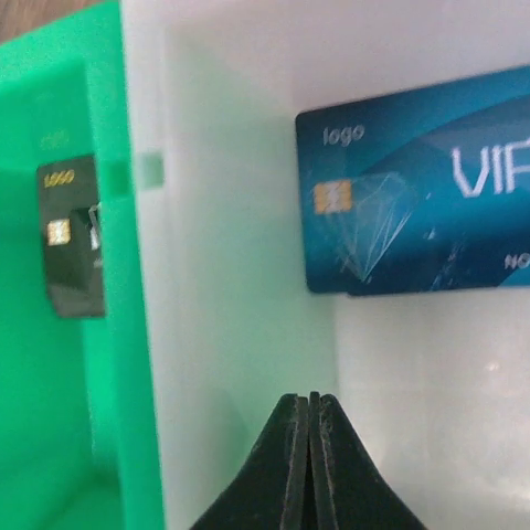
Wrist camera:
- Where does the green tray at <54, 449> sit relative to the end effector, in its frame, along all three axes? Roughly is fine. Write numbers in words.
- Left: eleven centimetres, down: eight centimetres, forward: six centimetres
- L/R offset to the white bin at <500, 405> from the tips? Roughly is fine. Write numbers in words.
- Right: six centimetres
- What advance is still needed to bring the fingertips level with the white bin at <500, 405>? Roughly is fine. Write numbers in words.
- Three centimetres
